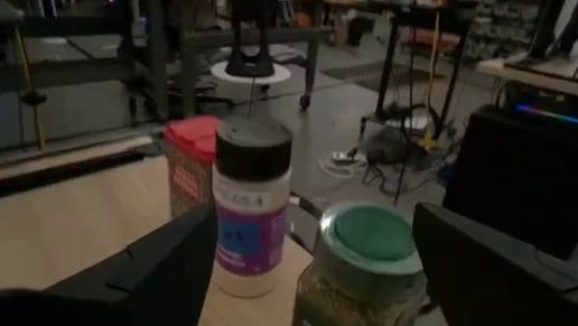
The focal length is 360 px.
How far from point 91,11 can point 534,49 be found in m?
3.022

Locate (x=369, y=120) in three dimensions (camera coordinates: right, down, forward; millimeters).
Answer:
(619, -330, 2835)

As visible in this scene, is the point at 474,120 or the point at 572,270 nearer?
the point at 572,270

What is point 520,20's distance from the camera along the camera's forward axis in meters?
4.566

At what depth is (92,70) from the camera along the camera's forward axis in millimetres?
2587

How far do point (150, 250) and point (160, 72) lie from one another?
8.822ft

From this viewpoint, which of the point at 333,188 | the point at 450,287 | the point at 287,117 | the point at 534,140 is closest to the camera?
the point at 450,287

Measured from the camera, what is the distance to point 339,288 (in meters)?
0.155

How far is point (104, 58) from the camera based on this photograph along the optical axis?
109.97 inches

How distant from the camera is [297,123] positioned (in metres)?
2.911

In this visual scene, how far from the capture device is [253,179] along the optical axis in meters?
0.210

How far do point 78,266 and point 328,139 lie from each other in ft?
8.204

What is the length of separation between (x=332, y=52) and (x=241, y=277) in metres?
5.241

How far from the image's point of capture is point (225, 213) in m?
0.225

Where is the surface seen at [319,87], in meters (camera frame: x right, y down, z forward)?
(0.315, -0.772, 3.749)

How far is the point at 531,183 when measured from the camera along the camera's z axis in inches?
68.60

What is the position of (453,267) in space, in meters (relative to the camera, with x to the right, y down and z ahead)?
(0.039, 0.025, 0.087)

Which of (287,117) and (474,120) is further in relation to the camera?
(287,117)

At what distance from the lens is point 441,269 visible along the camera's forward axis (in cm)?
9.2

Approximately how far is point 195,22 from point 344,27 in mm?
3583

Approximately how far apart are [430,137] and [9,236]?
7.892ft

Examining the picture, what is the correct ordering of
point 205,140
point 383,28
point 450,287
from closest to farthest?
point 450,287 < point 205,140 < point 383,28

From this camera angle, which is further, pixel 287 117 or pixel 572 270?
pixel 287 117
